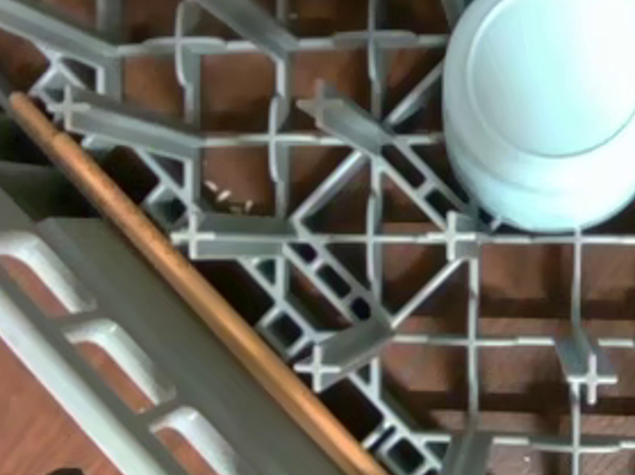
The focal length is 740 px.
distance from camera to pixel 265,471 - 24.9 cm
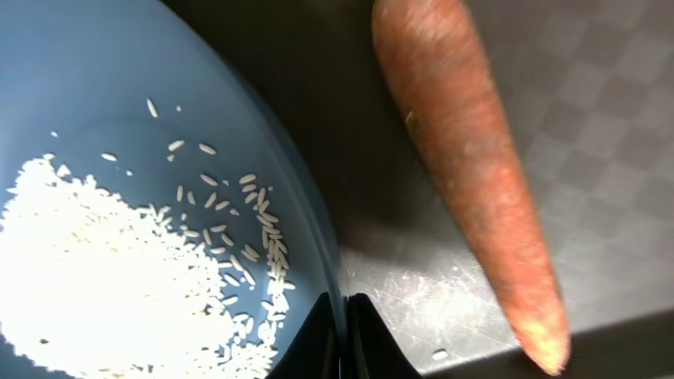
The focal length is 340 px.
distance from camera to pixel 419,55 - 9.0 cm
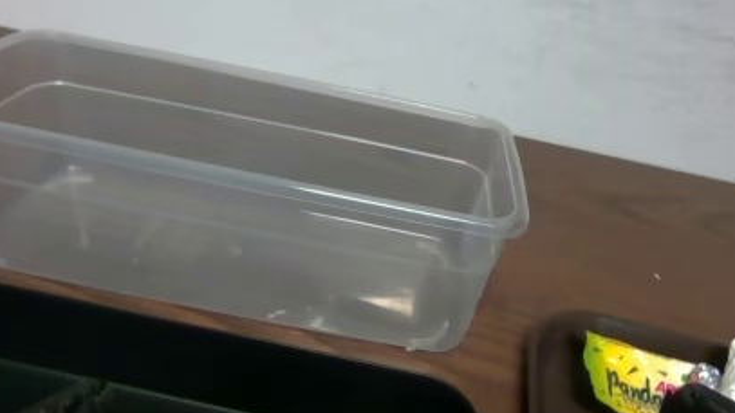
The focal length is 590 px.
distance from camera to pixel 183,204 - 29.0 cm
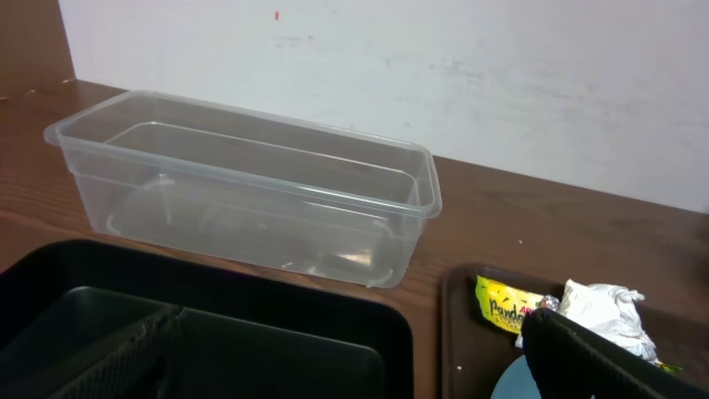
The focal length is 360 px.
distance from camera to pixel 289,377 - 24.5 cm
